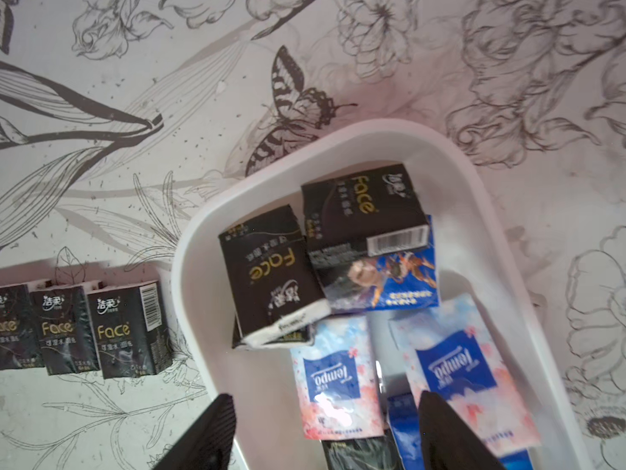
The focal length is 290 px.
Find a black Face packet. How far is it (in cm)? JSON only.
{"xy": [279, 299], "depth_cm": 14.4}
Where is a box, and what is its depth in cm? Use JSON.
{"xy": [10, 322], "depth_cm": 21.8}
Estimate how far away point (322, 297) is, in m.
0.143
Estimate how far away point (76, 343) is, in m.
0.215
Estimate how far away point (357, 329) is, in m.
0.175
